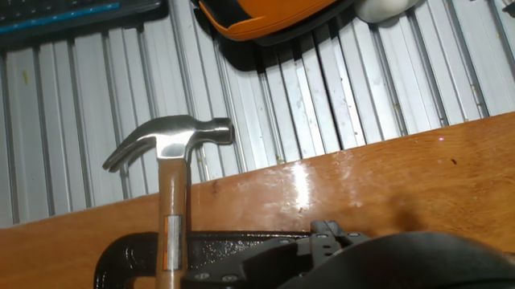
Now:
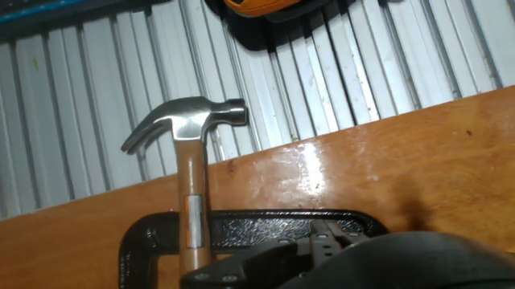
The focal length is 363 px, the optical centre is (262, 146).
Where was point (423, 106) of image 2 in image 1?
[409, 132]
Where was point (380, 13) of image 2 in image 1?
[370, 38]
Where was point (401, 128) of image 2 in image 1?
[388, 154]
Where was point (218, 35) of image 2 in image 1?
[209, 54]
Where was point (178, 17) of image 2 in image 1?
[169, 34]
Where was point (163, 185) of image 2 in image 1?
[144, 204]
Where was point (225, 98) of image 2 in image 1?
[212, 117]
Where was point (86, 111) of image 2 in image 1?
[72, 125]
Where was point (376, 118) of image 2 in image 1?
[363, 143]
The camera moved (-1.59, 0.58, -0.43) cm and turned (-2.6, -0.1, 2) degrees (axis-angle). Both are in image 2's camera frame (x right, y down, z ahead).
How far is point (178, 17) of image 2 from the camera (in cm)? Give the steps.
Same point in image 1: (169, 34)
Lens distortion: small
With the camera's turn undone = (169, 34) rotated by (2.6, 0.1, -2) degrees = (164, 19)
Disparity in x = 164 - 178 = -14 px
Pixels from centre = 164 - 262 = -98 px
Depth = (focal length * move right - pixels from centre * move ahead) / disparity = (363 * (-1.59) - (-98) * (-0.43)) / (-14) = (-577.17 - 42.14) / (-14) = -619.31 / (-14) = 44.2 cm
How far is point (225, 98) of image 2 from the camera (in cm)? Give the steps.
Same point in image 1: (212, 117)
Lens distortion: small
With the camera's turn undone = (212, 117) rotated by (2.6, 0.1, -2) degrees = (211, 102)
Disparity in x = 211 - 225 = -14 px
Pixels from centre = 211 - 262 = -51 px
Depth = (focal length * move right - pixels from centre * move ahead) / disparity = (363 * (-1.59) - (-51) * (-0.43)) / (-14) = (-577.17 - 21.93) / (-14) = -599.1 / (-14) = 42.8 cm
